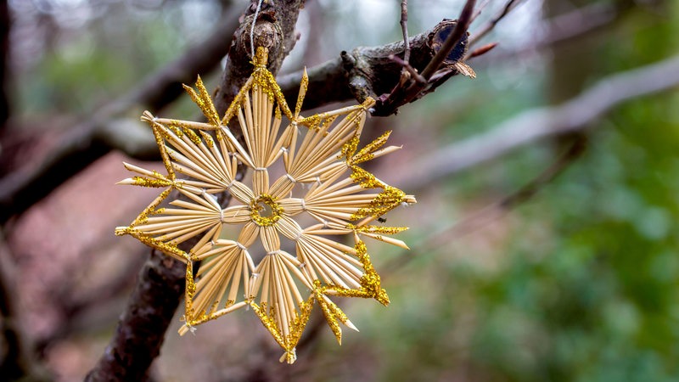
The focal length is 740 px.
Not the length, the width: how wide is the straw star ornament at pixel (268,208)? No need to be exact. 10 cm
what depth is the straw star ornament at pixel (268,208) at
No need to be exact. 24 cm
